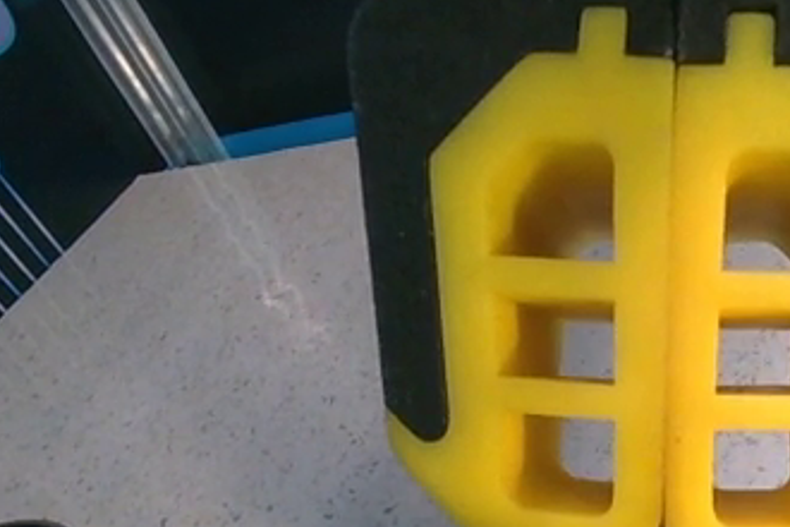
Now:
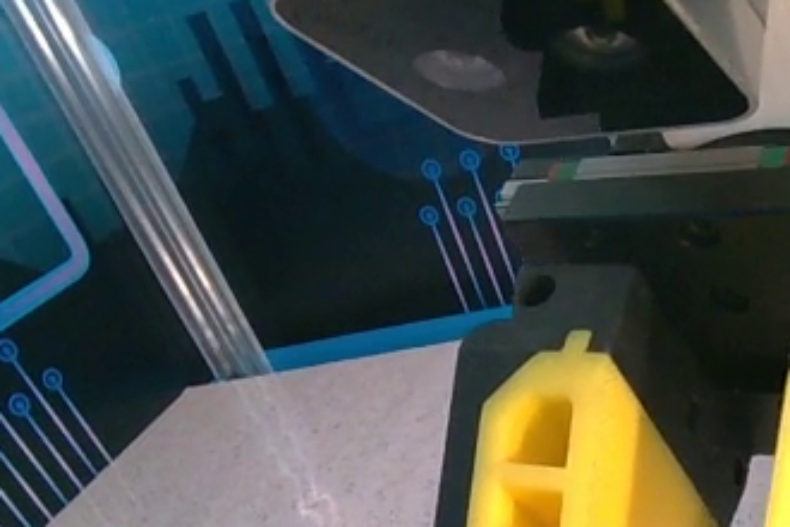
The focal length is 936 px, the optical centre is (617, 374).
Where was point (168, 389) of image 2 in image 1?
[118, 177]
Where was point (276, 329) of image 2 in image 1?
[230, 113]
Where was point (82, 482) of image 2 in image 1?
[34, 273]
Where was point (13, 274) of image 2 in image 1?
out of view
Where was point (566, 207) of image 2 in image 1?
moved
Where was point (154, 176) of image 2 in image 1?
out of view
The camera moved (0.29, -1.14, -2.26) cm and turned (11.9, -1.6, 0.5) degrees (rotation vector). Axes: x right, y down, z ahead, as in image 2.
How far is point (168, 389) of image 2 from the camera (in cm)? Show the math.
In image 1: (118, 177)
Lens distortion: small
Without the rotation = (118, 177) rotated by (-11.9, 1.6, -0.5) degrees = (160, 380)
Disparity in y = 380 - 389 = -9 px, too small to triangulate
Depth: about 85.2 cm
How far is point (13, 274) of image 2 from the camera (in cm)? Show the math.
In image 1: out of view, so can't triangulate
Depth: about 72.2 cm
